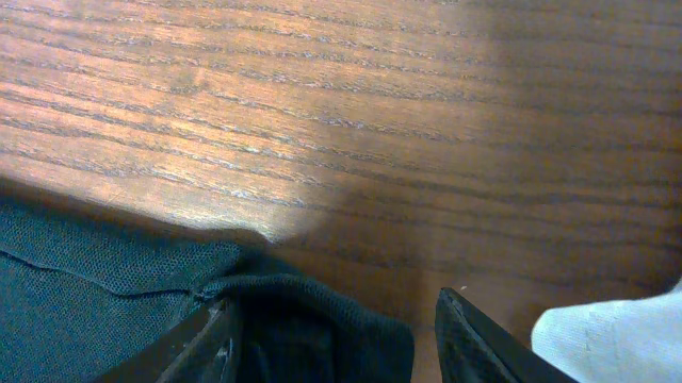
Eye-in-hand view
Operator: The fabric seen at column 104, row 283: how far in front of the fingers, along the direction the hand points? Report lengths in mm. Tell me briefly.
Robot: Still 11 mm.
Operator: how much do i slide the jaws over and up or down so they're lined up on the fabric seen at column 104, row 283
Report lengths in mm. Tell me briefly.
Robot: It needs 71 mm left and 2 mm up.
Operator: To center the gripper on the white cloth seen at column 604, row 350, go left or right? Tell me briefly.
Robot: The answer is right.
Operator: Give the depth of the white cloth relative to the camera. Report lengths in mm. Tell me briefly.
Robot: Estimated at 88 mm.
